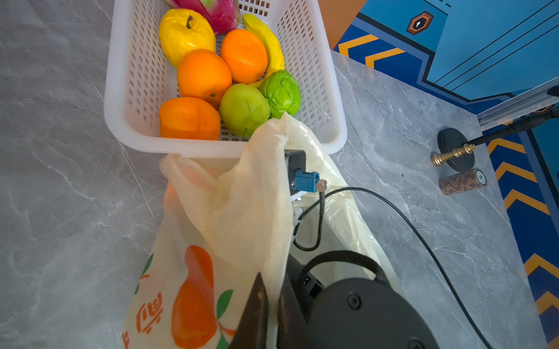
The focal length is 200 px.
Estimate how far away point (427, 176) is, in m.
0.46
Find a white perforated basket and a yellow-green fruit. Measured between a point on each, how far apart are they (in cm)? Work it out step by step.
White perforated basket: pixel (140, 85), depth ≈ 21.7 cm
Yellow-green fruit: pixel (187, 34), depth ≈ 26.0 cm
Offset across the image ≈ 8.7 cm
Depth offset = 26.0 - 21.7 = 4.3 cm
Total distance = √(offset across the image² + depth offset²) = √(8.7² + 4.3²) = 9.7 cm
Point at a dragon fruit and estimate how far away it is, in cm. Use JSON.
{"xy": [220, 11], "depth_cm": 29.9}
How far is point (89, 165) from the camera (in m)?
0.24
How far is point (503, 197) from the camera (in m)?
0.60
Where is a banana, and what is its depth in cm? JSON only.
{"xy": [255, 26], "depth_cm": 36.0}
